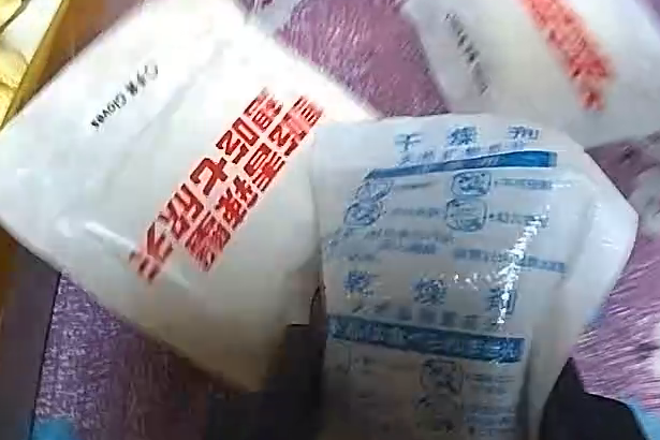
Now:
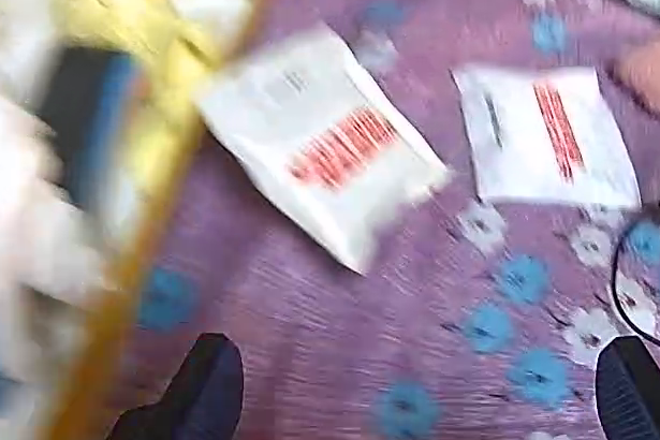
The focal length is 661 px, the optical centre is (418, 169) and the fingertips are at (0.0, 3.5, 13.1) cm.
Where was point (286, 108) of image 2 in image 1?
[122, 139]
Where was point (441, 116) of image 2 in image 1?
[390, 67]
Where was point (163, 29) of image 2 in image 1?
out of view
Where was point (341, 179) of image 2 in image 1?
[223, 231]
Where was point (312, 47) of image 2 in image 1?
[169, 29]
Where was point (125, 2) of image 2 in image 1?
out of view
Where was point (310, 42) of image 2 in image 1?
[166, 22]
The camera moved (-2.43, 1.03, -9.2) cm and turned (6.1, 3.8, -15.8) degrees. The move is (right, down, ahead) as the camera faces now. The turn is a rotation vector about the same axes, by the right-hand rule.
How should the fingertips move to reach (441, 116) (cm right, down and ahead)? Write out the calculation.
In image 1: (390, 67)
Lens distortion: small
With the camera's turn undone = (390, 67) rotated by (-6.1, -3.8, 15.8) degrees = (366, 127)
Disparity in x = 366 − 441 = -75 px
Pixels from centre = 366 − 418 = -52 px
Depth = (focal length × move right − pixels from centre × move ahead) / disparity = (661 × (-2.43) − (-52) × (-9.2)) / (-75) = (-1606.23 − 478.4) / (-75) = -2084.63 / (-75) = 27.8 cm
Right of the camera = (x − centre x) × depth / focal length = (441 − 418) × 27.8 / 661 = 1.0 cm
Down from the camera = (y − centre y) × depth / focal length = (116 − 169) × 27.8 / 661 = -2.2 cm
Offset = (right, down, depth) − fingertips = (1.0, -2.2, 27.8) − (0.0, 3.5, 13.1) = (1.0, -5.7, 14.7) cm
Between the fingers? no
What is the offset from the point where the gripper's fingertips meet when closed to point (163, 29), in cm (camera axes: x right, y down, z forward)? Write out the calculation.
In image 1: out of view, so can't triangulate
Depth by eye ≈ 23.0 cm
Right of the camera ≈ -9.5 cm
Down from the camera ≈ -5.2 cm
Offset = (right, down, depth) − fingertips = (-9.5, -5.2, 23.0) − (0.0, 3.5, 13.1) = (-9.5, -8.7, 9.9) cm
Between the fingers? no
